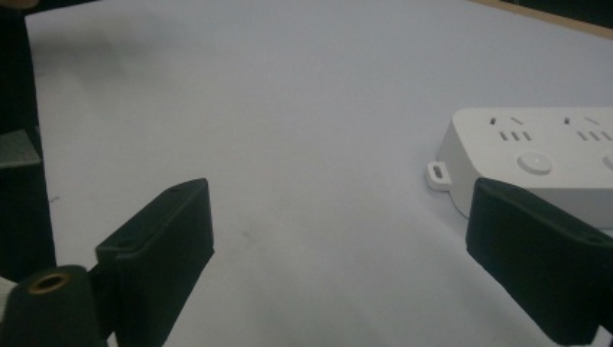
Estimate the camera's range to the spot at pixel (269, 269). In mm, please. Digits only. 152
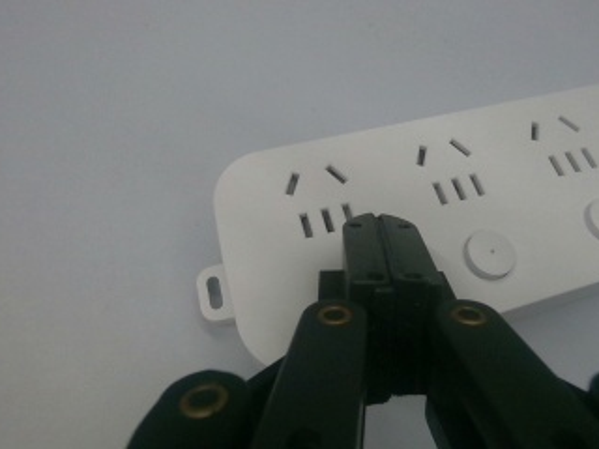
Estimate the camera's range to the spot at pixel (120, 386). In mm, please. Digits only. 128
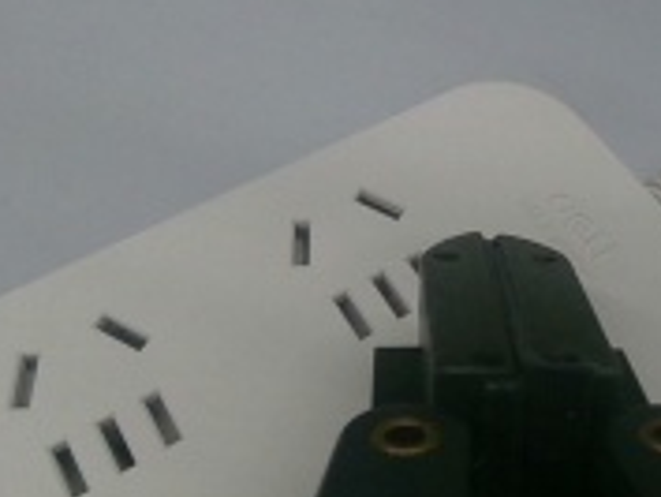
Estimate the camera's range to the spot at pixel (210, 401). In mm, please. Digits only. 109
